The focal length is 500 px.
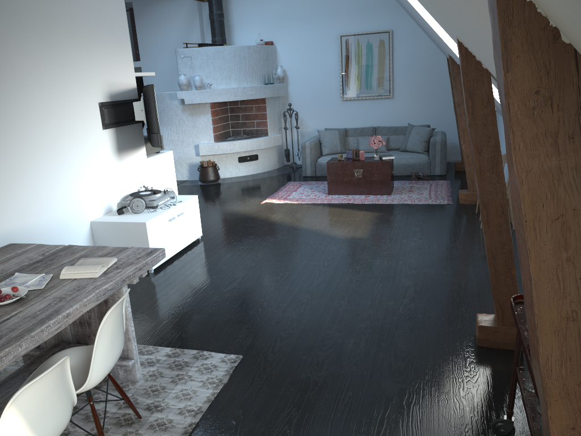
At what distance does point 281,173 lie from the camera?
938 cm

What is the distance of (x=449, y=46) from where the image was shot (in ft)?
15.4

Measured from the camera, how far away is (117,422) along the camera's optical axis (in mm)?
2662

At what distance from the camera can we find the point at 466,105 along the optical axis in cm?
281

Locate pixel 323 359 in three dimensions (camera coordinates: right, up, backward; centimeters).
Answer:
(20, -88, -314)

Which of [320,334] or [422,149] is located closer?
[320,334]

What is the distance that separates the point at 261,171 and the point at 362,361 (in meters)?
6.85

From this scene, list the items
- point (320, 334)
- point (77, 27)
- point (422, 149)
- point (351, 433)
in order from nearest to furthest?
point (351, 433)
point (320, 334)
point (77, 27)
point (422, 149)

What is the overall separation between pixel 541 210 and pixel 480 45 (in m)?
1.42

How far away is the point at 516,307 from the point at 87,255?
2288 mm

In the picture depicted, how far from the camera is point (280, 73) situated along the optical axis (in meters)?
9.59

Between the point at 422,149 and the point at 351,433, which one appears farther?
the point at 422,149

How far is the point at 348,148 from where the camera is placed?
9.10 meters

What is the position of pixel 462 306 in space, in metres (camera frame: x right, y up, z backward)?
(1.27, -0.65, -3.70)

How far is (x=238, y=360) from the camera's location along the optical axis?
3.18 metres

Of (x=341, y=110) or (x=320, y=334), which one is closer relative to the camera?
(x=320, y=334)

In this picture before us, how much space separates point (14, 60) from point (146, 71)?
6.73 metres

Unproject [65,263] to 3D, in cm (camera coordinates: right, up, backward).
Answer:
(-126, -26, -281)

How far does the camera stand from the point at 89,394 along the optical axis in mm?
2316

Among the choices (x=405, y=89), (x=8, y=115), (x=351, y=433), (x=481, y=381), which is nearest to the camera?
(x=351, y=433)

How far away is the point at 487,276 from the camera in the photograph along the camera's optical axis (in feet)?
13.8

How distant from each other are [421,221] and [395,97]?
4195 mm

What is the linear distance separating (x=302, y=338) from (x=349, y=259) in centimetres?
152
